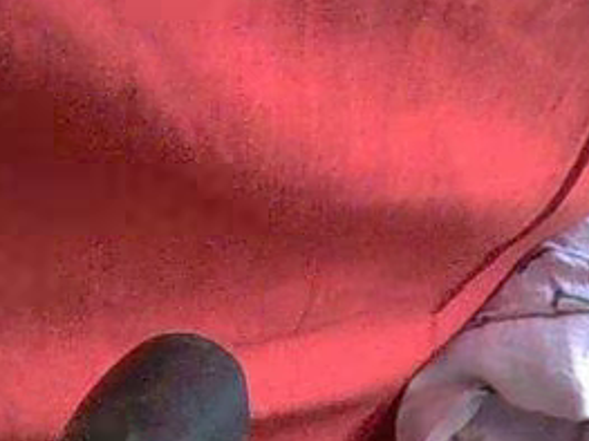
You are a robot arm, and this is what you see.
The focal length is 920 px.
**Quick one: depth of the red pillow at (142, 97) in inches?**
I'd say 4.7 in.

**Would the point at (478, 361) be farther from the viewpoint than the point at (263, 39)?**
Yes.

**Now determine: the point at (330, 294) or the point at (265, 160), which is farther from the camera?**
The farther one is the point at (330, 294).

**How far away from the viewer does the point at (567, 43) sit in inches?**
6.9 in, roughly.

**Compute the depth of the point at (182, 77) in camera coordinates. Use inches.**
4.7 in or so.

**what depth is the point at (330, 316) at
Use inches.**
Close to 8.5 in.

**What's the distance between the red pillow at (142, 97) and the point at (182, 77) in inches?**
Looks like 0.2 in.

